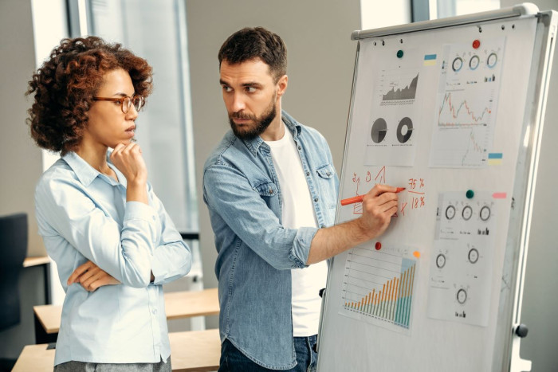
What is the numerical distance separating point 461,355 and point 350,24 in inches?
71.9

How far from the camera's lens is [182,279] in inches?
165

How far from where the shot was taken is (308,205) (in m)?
1.89

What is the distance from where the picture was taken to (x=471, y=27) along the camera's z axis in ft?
4.88

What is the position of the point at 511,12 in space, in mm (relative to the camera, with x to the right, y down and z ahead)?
(528, -395, 1372)

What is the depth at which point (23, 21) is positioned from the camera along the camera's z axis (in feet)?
14.9

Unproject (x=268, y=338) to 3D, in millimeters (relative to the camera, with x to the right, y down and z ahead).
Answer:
(-32, 450, 1784)

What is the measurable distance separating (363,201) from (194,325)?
281 centimetres

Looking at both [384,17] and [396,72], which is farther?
[384,17]

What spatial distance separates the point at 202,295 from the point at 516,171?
7.32 ft

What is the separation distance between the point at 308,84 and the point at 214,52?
0.72 metres

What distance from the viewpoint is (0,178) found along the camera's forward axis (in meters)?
4.71

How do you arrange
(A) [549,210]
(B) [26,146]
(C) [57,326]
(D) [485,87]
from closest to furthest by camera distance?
(D) [485,87], (A) [549,210], (C) [57,326], (B) [26,146]

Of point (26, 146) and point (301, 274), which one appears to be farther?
point (26, 146)

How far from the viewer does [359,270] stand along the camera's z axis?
1695 mm

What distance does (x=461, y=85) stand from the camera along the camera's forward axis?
1.50 m

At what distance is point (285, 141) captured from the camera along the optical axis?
195 centimetres

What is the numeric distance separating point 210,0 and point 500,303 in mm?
2636

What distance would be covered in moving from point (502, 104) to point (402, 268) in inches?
19.0

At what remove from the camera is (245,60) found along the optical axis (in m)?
1.79

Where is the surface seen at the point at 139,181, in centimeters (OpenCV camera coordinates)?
(-39, -1, 169)

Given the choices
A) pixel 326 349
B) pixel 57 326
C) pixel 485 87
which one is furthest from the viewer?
pixel 57 326

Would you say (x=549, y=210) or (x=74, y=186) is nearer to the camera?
(x=74, y=186)
